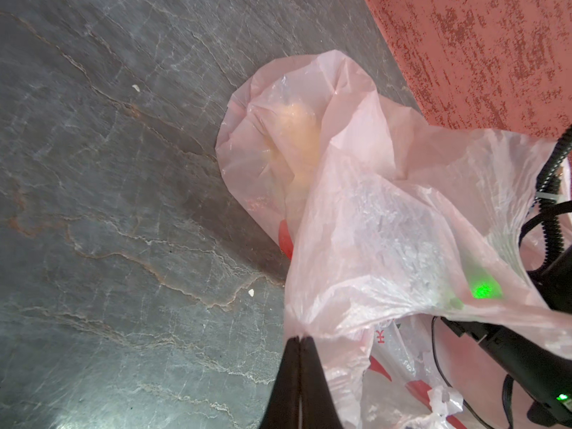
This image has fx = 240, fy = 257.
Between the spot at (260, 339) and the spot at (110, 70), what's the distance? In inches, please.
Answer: Approx. 9.6 inches
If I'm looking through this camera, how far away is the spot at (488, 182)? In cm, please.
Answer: Approx. 13.8 centimetres
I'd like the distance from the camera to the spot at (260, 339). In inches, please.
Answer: Approx. 9.2 inches
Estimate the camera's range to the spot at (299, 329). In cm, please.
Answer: Approx. 9.6 centimetres
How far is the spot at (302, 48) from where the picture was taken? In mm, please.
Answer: Approx. 334 millimetres
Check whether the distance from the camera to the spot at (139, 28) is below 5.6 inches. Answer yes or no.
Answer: No
